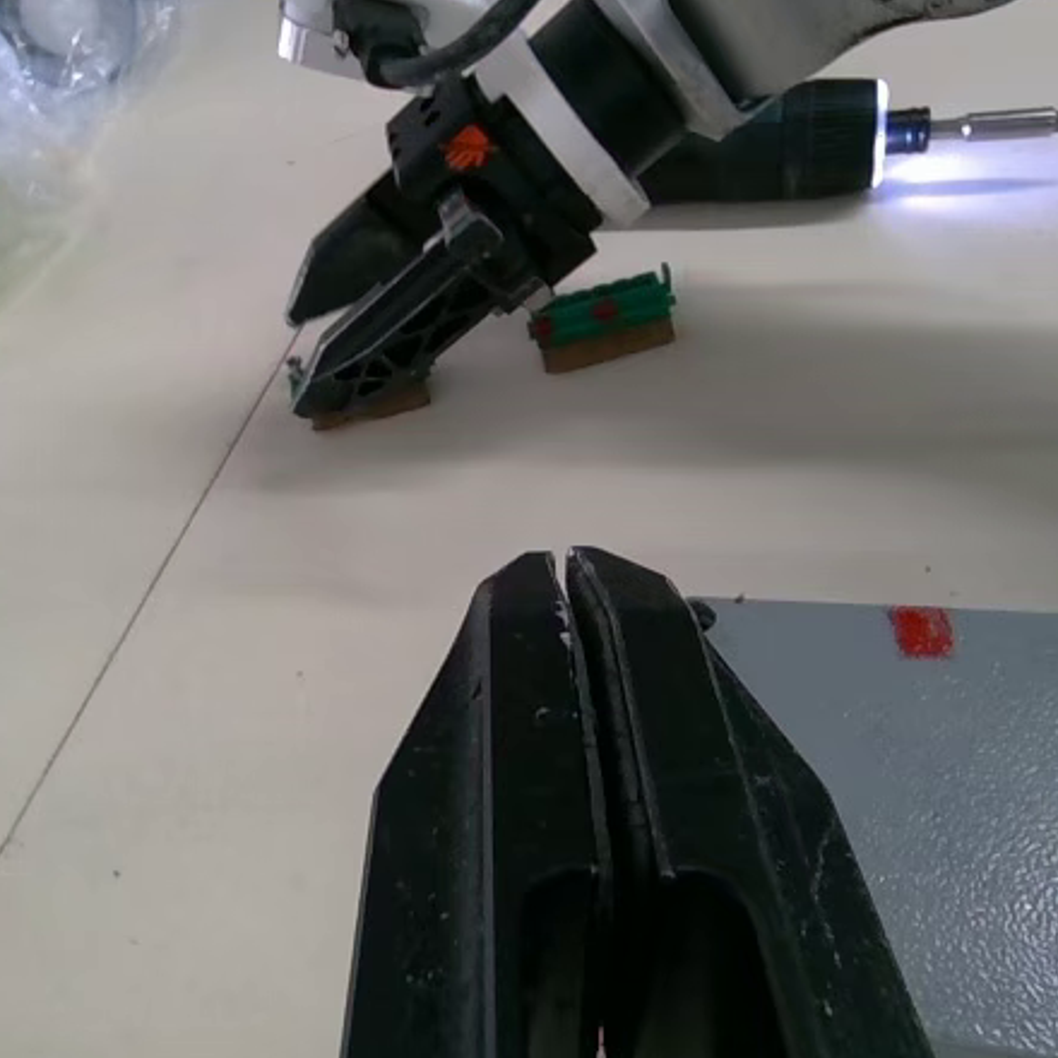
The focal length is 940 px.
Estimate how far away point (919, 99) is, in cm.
35.3
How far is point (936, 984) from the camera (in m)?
0.12
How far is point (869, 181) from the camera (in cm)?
31.8
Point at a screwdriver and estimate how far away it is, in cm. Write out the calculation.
Pixel: (818, 145)
Edge pixels: (867, 80), (872, 186)
Span in pixels = √((872 - 867)² + (186 - 80)²) = 106 px
Actual span ≈ 3.4 cm
Depth = focal length × actual span / span in pixels = 940 × 3.4 / 106 = 30.2 cm
